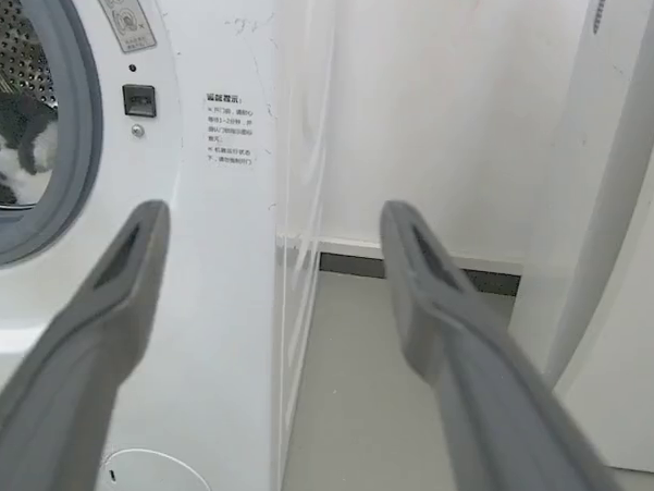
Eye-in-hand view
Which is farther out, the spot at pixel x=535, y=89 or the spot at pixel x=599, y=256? spot at pixel x=535, y=89
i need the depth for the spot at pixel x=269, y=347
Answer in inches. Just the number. 16.8
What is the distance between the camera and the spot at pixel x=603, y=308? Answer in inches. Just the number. 22.7
